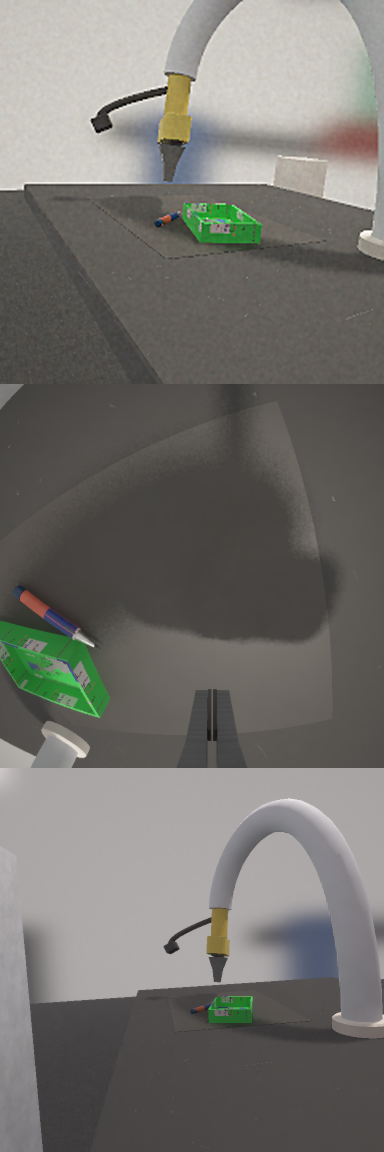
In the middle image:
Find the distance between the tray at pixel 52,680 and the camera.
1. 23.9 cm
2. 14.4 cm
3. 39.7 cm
1.
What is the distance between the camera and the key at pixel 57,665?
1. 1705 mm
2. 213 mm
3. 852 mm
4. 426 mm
2.
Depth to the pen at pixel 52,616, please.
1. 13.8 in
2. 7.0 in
2.
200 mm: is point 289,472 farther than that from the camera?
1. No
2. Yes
1.
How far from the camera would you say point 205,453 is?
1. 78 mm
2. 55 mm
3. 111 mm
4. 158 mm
3.
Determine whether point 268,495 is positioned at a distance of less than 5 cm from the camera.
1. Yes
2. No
2.
